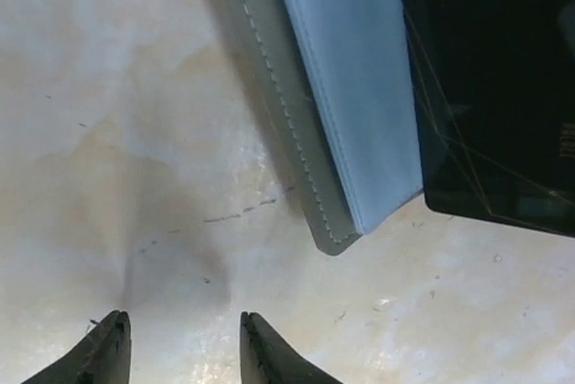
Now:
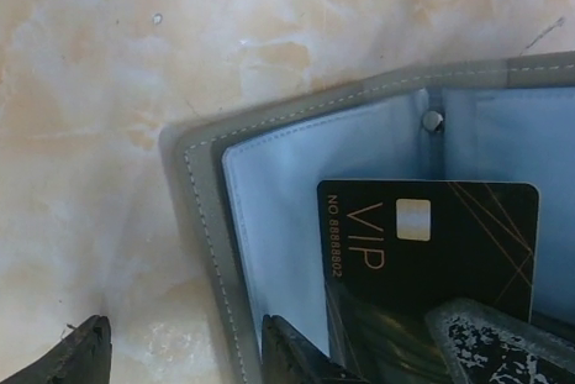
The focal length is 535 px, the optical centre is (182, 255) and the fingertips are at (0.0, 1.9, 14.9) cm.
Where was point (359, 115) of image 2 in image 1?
out of view
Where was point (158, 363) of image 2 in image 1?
[186, 162]
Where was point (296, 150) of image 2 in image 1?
out of view
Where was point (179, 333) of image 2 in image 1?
[204, 119]
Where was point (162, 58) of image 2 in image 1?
out of view
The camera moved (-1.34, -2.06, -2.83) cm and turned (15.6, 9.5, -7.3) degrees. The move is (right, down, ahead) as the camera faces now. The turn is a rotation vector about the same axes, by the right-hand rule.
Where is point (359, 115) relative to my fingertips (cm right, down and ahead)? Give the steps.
Same point in image 1: out of view, so can't triangulate
Estimated depth ~ 14.8 cm
Right of the camera = (x - centre x) * depth / focal length = (359 - 182) * 14.8 / 535 = 4.9 cm
Down from the camera = (y - centre y) * depth / focal length = (115 - 255) * 14.8 / 535 = -3.9 cm
From the fingertips = (right, down, depth) - fingertips = (4.9, -3.9, 14.8) - (0.0, 1.9, 14.9) = (4.9, -5.8, -0.1) cm
Between the fingers? no
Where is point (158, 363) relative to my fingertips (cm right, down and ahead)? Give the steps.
Same point in image 1: (186, 162)
Lens distortion: small
With the camera's turn undone = (186, 162) rotated by (-15.6, -9.5, 7.3) degrees = (99, 304)
Shift in x = 99 - 158 = -59 px
Pixels from centre = 99 - 182 = -83 px
Depth = (focal length * move right - pixels from centre * move ahead) / shift = (535 * (-1.34) - (-83) * (-2.83)) / (-59) = (-716.9 - 234.89) / (-59) = -951.79 / (-59) = 16.1 cm
Right of the camera = (x - centre x) * depth / focal length = (158 - 182) * 16.1 / 535 = -0.7 cm
Down from the camera = (y - centre y) * depth / focal length = (363 - 255) * 16.1 / 535 = 3.3 cm
From the fingertips = (right, down, depth) - fingertips = (-0.7, 3.3, 16.1) - (0.0, 1.9, 14.9) = (-0.7, 1.4, 1.2) cm
Between the fingers? maybe
